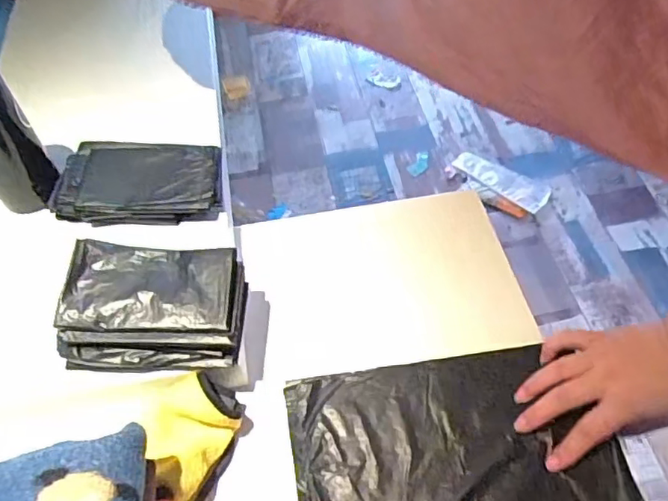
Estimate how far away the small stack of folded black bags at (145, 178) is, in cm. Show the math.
Endpoints: (55, 184), (221, 184)
Actual size ≈ 18.4 cm
Size in the image = 221 − 55 = 166 px
Focal length ≈ 560 px
Depth = focal length × actual size / size in the image = 560 × 18.4 / 166 = 62.1 cm
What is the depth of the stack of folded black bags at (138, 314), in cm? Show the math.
Endpoints: (57, 304), (246, 304)
Actual size ≈ 17.1 cm
Size in the image = 246 − 57 = 189 px
Depth = focal length × actual size / size in the image = 560 × 17.1 / 189 = 50.7 cm
